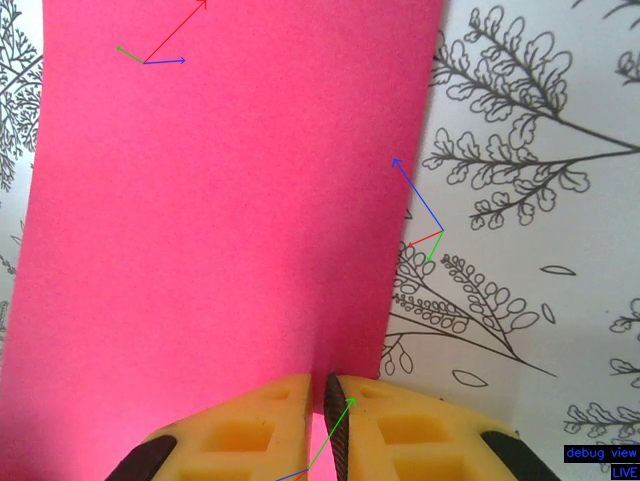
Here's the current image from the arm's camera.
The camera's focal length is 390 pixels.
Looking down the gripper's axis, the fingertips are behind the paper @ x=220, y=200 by 1.5 centimetres.
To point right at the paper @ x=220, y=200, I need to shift 2.4 centimetres left and 4.2 centimetres up.
